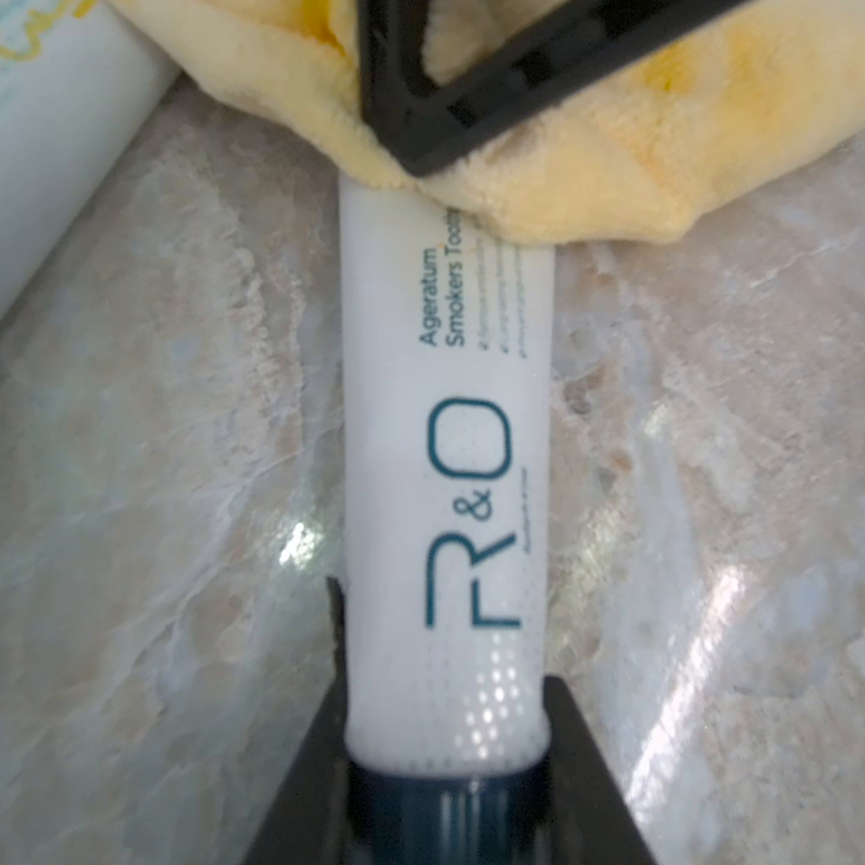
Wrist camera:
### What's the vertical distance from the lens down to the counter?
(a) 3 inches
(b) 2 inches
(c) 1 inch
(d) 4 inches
(d)

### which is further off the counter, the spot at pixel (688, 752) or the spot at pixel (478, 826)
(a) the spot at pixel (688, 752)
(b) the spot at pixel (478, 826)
(b)

